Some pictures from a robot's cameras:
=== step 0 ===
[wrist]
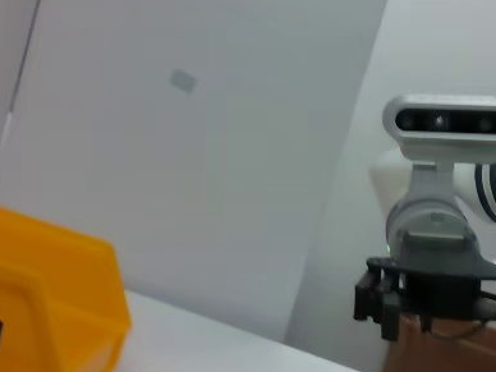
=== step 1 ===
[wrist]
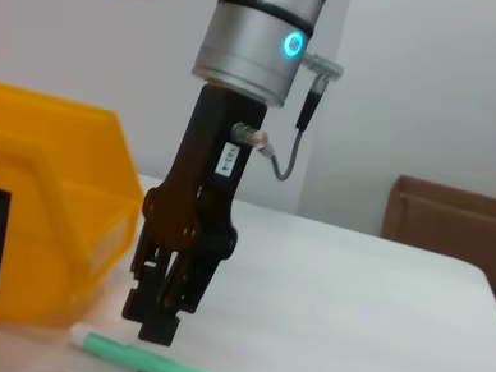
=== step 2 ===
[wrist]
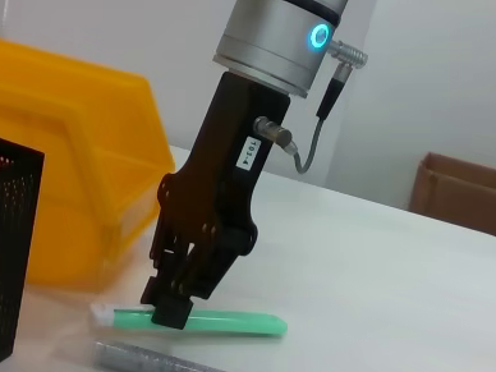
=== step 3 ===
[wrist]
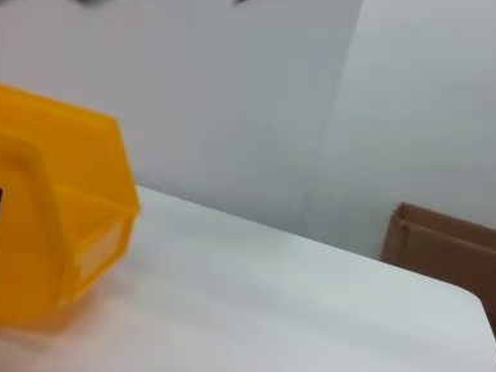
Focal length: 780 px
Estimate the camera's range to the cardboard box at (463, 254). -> 249.5cm
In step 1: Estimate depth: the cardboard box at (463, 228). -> 250.9cm
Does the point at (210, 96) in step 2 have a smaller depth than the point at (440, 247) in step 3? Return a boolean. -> true
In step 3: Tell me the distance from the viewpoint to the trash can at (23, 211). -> 43.5cm
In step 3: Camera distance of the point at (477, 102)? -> 273.6cm
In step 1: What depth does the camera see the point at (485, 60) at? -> 271.8cm
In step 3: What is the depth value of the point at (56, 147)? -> 55.1cm
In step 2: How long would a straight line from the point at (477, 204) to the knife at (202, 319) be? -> 216.7cm
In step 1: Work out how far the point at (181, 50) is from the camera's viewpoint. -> 85.8cm
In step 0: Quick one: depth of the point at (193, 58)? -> 91.4cm
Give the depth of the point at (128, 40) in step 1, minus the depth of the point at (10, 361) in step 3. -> 43.3cm
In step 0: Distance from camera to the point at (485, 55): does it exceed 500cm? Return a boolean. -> false
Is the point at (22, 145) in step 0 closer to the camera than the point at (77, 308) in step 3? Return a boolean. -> false
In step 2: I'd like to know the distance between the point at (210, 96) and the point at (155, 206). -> 34.6cm
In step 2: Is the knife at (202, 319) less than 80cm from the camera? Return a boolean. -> true
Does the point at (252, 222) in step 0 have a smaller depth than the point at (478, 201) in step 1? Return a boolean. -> true
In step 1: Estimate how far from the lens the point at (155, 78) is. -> 86.9cm
